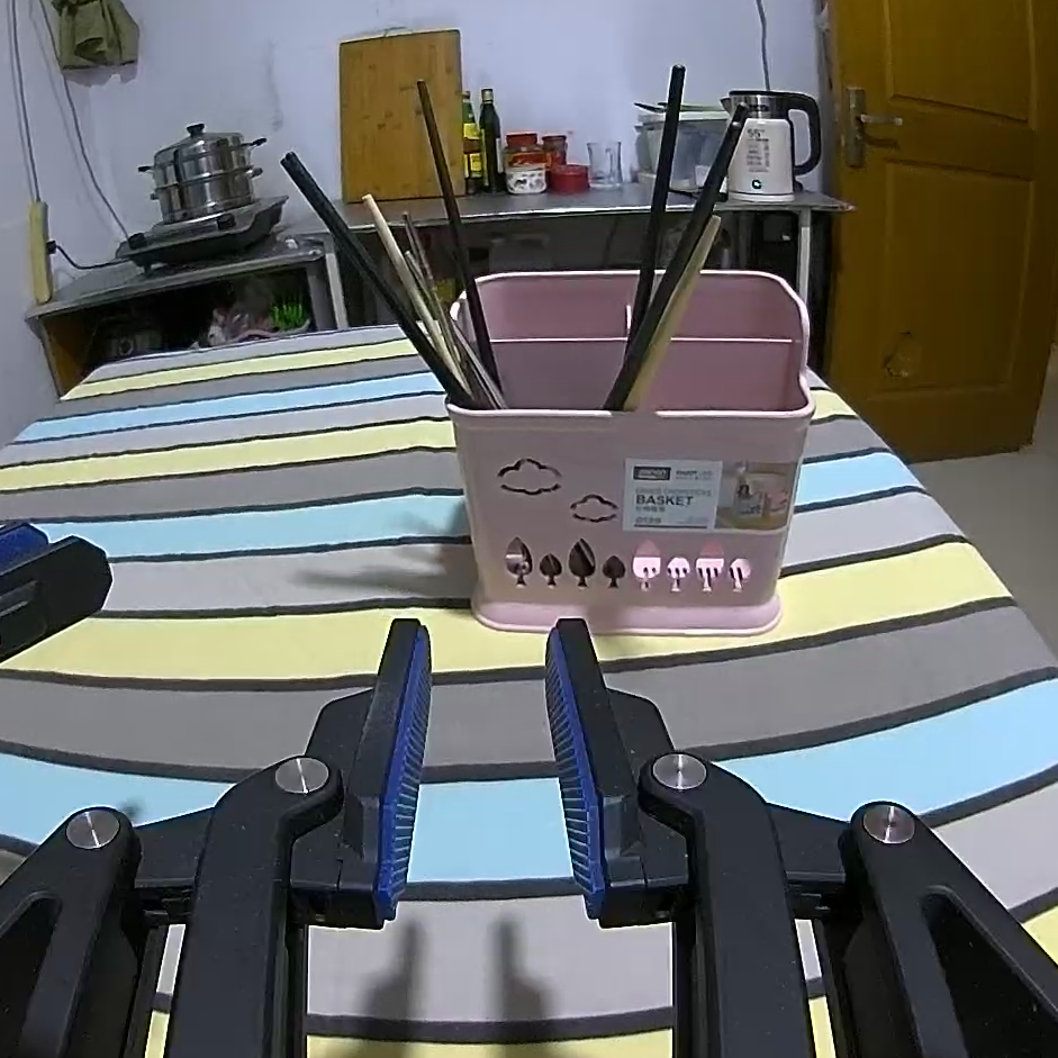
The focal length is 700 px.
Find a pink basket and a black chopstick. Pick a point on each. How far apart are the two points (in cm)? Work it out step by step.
Pink basket: at (652, 518), depth ≈ 27.2 cm
Black chopstick: at (359, 254), depth ≈ 25.2 cm
Gap in the image plane ≈ 15.3 cm
Depth gap = 27.2 - 25.2 = 2.0 cm
Total distance = sqrt(gap in the image plane^2 + depth gap^2) = sqrt(15.3^2 + 2.0^2) = 15.4 cm
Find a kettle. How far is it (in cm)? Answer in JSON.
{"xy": [765, 168], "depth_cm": 120.4}
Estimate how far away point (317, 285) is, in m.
1.329
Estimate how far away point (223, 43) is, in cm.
145.6
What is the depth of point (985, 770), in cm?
19.7
